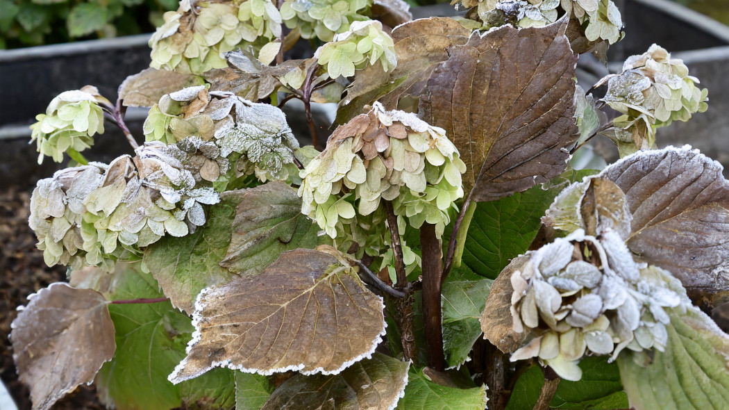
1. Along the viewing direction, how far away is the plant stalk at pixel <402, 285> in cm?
The camera is separated from the plant stalk at pixel <402, 285> by 67.3 cm.
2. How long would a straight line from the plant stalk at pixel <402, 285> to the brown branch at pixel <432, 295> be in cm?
Measured in 3D, the distance from the plant stalk at pixel <402, 285> to the brown branch at pixel <432, 295> is 2.4 cm.
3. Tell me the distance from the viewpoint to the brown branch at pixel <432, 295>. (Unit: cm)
The brown branch at pixel <432, 295> appears at a camera distance of 68.0 cm.
